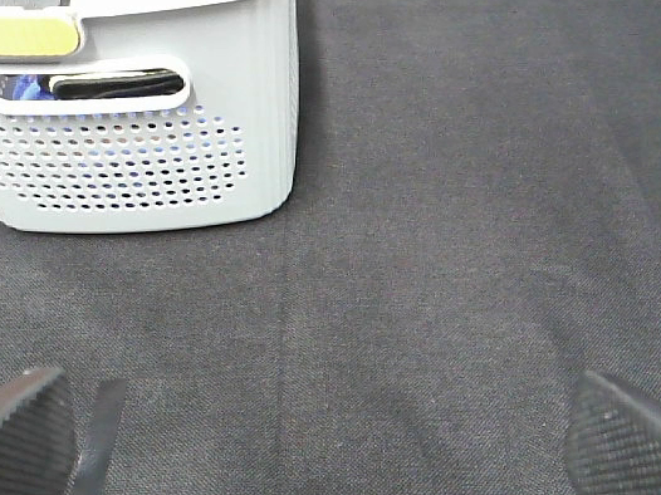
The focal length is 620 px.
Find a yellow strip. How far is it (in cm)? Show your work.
Position in the image: (1, 33)
Endpoints: (2, 15), (2, 56)
Size in the image = 56 - 15 = 41 px
Real size ≈ 2.1 cm
Depth = focal length · real size / size in the image = 620 · 2.1 / 41 = 31.8 cm
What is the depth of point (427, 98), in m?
0.551
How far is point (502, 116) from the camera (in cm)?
53.1
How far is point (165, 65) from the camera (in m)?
0.350
